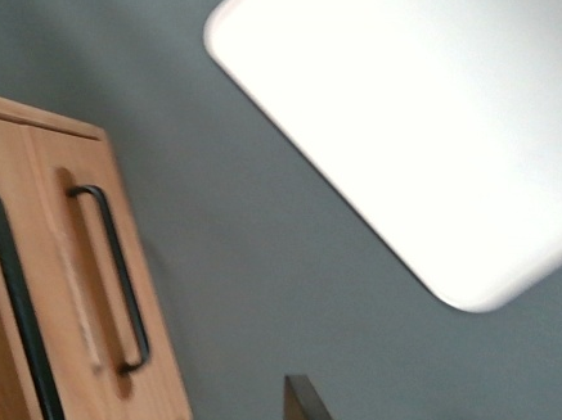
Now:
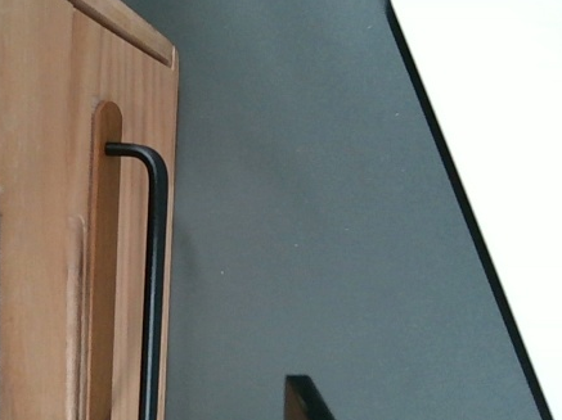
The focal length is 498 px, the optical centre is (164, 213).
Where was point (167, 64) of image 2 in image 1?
[98, 139]
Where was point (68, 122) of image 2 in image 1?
[38, 183]
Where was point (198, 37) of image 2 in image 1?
[114, 116]
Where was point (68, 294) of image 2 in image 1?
[68, 277]
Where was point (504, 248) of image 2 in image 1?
[342, 172]
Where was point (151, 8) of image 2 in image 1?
[80, 110]
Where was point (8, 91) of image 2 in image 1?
[0, 173]
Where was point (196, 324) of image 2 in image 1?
[180, 302]
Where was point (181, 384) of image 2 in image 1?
[187, 350]
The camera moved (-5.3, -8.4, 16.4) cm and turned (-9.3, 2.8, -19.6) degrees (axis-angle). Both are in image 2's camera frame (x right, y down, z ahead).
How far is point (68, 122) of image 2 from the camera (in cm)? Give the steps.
Match in image 1: (38, 183)
Lens distortion: small
With the camera's turn undone = (38, 183) rotated by (9.3, -2.8, 19.6) degrees = (40, 54)
Disparity in y = 54 - 122 = -68 px
Pixels from centre = 54 - 213 = -159 px
Depth = (focal length * move down - pixels from centre * move ahead) / disparity = (498 * (-8.4) - (-159) * 16.4) / (-68) = (-4183.2 - (-2607.6)) / (-68) = -1575.6 / (-68) = 23.2 cm
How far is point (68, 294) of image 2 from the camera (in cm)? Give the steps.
Match in image 1: (68, 277)
Lens distortion: small
With the camera's turn undone = (68, 277) rotated by (9.3, -2.8, 19.6) degrees = (41, 157)
Disparity in y = 157 - 294 = -137 px
Pixels from centre = 157 - 213 = -56 px
Depth = (focal length * move down - pixels from centre * move ahead) / disparity = (498 * (-8.4) - (-56) * 16.4) / (-137) = (-4183.2 - (-918.4)) / (-137) = -3264.8 / (-137) = 23.8 cm
